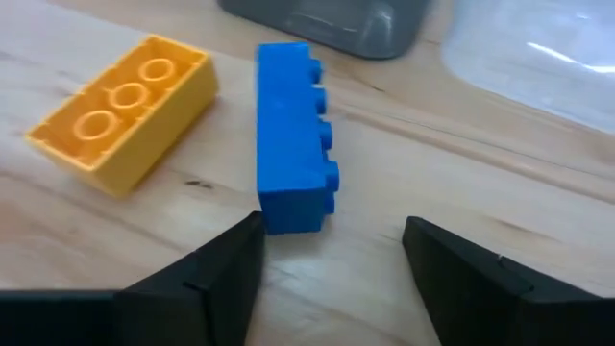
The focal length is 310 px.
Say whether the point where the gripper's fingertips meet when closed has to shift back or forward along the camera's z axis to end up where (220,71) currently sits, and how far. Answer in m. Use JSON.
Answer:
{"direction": "forward", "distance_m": 0.025}

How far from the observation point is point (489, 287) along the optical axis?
0.212 ft

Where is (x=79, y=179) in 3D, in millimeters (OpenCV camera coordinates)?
(-77, 1, 104)

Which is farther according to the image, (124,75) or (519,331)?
(124,75)

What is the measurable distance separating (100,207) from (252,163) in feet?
0.165

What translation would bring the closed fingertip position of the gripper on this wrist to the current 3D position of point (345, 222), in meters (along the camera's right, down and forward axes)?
(0.001, -0.003, -0.007)

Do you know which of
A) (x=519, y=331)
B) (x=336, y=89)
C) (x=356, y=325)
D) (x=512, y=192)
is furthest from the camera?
(x=336, y=89)

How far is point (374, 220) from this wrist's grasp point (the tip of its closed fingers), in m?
0.013

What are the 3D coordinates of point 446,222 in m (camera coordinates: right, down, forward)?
(0.046, 0.016, 0.104)

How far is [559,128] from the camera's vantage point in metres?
0.129

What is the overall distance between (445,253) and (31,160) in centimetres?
13.5

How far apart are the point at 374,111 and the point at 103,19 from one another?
0.133 metres

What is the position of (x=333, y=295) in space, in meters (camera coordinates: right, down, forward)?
(0.007, 0.035, 0.091)

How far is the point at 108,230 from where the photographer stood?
0.096 meters

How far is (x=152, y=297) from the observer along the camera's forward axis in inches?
1.66

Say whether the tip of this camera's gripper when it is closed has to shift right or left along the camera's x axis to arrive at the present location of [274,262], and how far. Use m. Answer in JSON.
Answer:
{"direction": "left", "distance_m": 0.021}

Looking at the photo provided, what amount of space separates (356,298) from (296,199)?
0.117ft

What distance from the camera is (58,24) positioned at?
0.469ft

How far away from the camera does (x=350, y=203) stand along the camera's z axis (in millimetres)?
106

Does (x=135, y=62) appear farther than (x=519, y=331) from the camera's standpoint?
Yes

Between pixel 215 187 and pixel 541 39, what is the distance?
132 mm

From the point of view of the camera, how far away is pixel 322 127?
89 millimetres

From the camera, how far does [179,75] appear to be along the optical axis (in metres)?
0.115

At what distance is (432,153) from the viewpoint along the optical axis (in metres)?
0.119

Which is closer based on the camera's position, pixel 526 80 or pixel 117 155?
pixel 117 155

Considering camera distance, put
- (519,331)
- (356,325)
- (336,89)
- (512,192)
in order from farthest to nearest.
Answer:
1. (336,89)
2. (512,192)
3. (356,325)
4. (519,331)

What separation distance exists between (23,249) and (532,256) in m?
0.157
